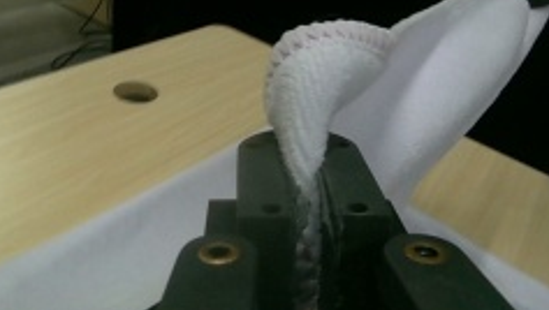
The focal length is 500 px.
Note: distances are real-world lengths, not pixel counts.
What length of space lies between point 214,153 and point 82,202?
140 mm

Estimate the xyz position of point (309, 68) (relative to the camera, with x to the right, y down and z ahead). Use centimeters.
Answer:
(0.7, -1.9, 10.8)

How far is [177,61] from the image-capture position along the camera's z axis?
0.634 meters

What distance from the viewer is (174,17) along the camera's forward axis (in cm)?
156.1

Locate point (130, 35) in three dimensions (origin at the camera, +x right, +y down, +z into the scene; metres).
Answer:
(-0.467, -0.387, 1.596)

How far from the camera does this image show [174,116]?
1.737ft

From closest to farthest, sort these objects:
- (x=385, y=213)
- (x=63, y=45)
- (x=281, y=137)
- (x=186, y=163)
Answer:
(x=385, y=213), (x=281, y=137), (x=186, y=163), (x=63, y=45)

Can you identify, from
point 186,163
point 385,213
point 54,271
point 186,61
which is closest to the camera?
point 385,213

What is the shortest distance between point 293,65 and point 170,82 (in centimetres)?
49.8

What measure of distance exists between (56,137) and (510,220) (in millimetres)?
443

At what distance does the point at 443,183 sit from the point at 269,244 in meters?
0.491

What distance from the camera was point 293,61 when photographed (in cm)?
11.1

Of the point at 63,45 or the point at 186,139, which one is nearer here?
the point at 186,139

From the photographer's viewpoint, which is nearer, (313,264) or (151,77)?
(313,264)

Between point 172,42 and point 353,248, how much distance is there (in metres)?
0.641

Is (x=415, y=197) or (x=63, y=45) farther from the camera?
(x=63, y=45)

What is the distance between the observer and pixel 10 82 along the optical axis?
67.01 inches

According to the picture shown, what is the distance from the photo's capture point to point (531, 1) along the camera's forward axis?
1.117 ft

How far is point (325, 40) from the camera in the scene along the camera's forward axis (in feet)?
0.389

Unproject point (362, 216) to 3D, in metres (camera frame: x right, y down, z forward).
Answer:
(0.013, 0.009, 0.077)

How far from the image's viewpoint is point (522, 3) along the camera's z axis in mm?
331

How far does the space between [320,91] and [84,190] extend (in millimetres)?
348

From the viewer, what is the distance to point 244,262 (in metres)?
0.069
